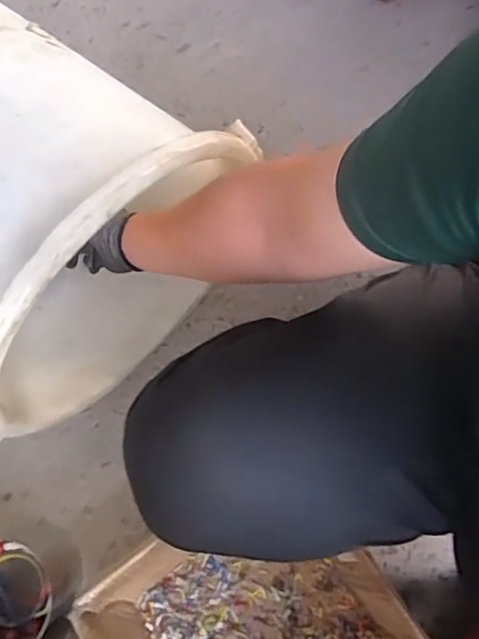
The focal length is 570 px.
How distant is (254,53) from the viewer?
0.963 metres

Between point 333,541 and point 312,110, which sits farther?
point 312,110

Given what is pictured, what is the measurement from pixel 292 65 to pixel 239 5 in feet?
0.523

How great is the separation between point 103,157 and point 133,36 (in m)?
0.578

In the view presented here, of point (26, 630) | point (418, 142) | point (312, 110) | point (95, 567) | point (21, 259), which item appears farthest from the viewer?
point (312, 110)

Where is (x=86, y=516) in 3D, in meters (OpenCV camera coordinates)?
(-0.212, 0.265, 0.807)

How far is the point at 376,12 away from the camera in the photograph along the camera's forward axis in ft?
3.302

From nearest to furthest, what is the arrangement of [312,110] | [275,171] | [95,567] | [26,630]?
[275,171], [26,630], [95,567], [312,110]

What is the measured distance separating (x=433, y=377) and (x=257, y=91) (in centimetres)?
66.6

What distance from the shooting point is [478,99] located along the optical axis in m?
0.249

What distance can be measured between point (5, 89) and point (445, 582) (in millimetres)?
807

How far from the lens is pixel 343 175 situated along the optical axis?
34.4cm

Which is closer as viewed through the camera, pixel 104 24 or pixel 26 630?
pixel 26 630

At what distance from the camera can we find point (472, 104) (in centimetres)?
25.3

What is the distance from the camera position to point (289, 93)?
3.074 feet

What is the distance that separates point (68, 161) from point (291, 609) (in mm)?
617

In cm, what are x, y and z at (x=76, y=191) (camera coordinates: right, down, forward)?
(-14.6, -11.5, 49.3)

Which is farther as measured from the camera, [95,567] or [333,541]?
[95,567]

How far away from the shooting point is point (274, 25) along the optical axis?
38.54 inches

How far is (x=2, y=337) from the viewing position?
0.480m

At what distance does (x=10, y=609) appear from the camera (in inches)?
28.95

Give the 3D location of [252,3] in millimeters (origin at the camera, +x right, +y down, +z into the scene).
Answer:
(22, -575, 983)

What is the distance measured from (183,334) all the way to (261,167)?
0.438 m
